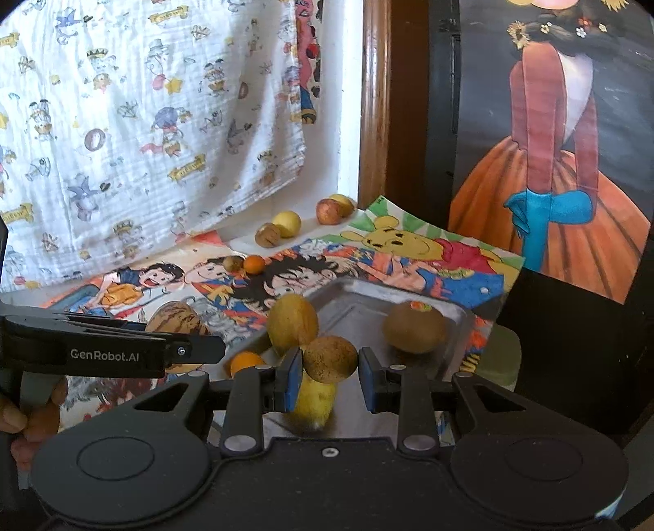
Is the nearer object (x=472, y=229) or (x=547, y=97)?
(x=547, y=97)

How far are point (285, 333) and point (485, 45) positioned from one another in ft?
2.812

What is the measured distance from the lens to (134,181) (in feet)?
1.250

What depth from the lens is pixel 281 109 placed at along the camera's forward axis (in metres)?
0.540

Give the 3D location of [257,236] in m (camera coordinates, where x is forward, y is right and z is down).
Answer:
(0.553, -0.135, -0.084)

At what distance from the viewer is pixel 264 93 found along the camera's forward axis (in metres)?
0.506

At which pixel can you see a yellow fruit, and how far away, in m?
[292,325], 0.284 m

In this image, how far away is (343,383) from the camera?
27.0cm

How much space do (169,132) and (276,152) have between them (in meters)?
0.229

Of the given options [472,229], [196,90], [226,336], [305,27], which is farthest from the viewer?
[472,229]

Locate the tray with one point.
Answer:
(368, 290)

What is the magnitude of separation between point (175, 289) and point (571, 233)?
2.902 feet

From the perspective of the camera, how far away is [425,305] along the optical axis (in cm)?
29.7

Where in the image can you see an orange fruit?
(245, 362)

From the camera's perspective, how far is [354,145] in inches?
27.76

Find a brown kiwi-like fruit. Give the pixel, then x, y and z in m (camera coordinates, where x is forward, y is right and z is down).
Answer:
[415, 327], at (0.285, 0.082, 0.044)

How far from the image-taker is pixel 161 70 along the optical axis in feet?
1.097

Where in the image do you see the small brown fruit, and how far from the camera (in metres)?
(330, 358), 0.130 metres

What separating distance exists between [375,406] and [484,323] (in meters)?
0.299

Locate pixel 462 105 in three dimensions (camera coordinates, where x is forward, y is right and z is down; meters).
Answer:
(0.673, 0.358, -0.479)

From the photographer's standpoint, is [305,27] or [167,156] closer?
[167,156]

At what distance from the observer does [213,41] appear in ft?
1.199
